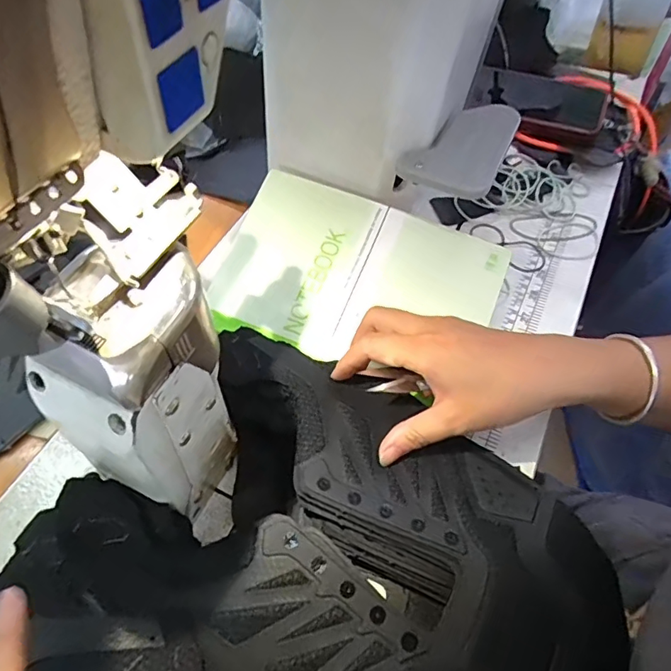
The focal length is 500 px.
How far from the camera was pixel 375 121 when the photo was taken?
1.197 feet

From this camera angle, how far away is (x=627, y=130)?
0.506m

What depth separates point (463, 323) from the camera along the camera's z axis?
320 millimetres

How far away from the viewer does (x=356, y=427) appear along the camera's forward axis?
1.074 feet

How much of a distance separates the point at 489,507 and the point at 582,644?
81 millimetres

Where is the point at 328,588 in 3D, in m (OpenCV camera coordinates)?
(-0.004, 0.134, 0.266)

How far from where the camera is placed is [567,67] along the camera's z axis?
58.5 cm

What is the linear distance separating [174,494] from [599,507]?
0.393 m

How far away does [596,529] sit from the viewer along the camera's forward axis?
44.4cm

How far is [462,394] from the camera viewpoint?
288mm

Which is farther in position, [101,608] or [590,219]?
[590,219]

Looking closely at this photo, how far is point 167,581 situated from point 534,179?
1.464ft

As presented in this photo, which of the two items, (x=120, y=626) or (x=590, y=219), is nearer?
(x=120, y=626)

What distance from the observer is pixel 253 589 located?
0.266 meters

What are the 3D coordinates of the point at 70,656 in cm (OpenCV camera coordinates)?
(-12.1, 14.7, 23.0)

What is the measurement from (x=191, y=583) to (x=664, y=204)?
0.571 m

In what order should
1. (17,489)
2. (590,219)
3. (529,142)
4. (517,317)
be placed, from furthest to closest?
(529,142) → (590,219) → (517,317) → (17,489)

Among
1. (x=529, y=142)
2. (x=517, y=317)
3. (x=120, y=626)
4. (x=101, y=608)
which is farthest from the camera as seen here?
(x=529, y=142)

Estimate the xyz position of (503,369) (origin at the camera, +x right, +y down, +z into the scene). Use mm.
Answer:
(94, 19, 280)

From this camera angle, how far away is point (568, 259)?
16.97 inches

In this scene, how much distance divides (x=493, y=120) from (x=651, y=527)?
378 mm

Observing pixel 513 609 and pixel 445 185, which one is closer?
pixel 513 609

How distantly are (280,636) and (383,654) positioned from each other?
0.053 meters
